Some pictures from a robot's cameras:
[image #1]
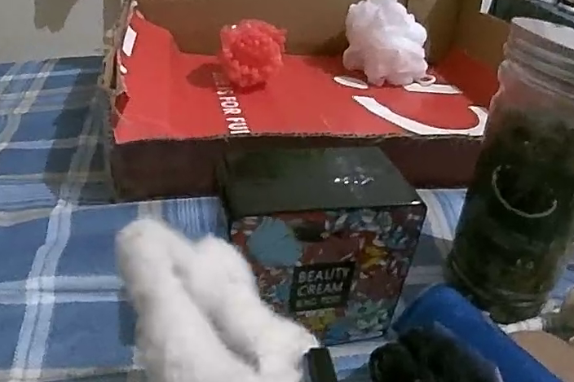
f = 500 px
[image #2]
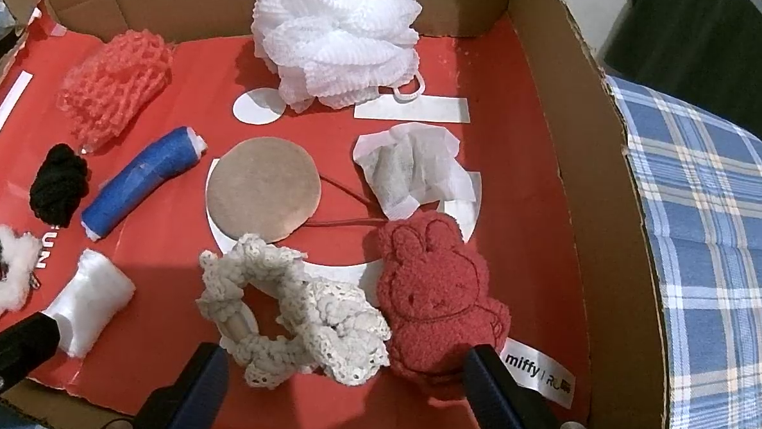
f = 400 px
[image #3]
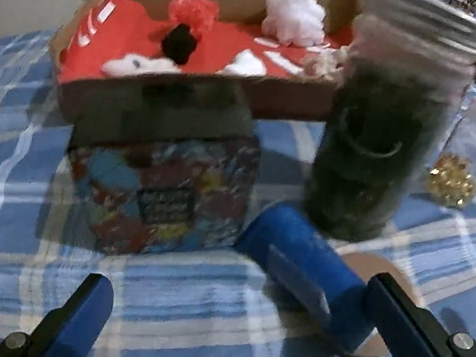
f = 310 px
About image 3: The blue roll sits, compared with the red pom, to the right in the photo.
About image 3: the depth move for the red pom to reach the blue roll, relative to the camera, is closer
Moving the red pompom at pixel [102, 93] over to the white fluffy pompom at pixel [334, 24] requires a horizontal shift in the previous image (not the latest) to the right.
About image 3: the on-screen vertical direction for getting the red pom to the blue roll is down
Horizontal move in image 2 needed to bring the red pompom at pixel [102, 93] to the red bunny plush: right.
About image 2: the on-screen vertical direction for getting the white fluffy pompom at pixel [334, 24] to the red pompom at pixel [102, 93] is down
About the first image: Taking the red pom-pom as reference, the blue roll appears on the right side in the photo.
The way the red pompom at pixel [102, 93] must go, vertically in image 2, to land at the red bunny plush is down.
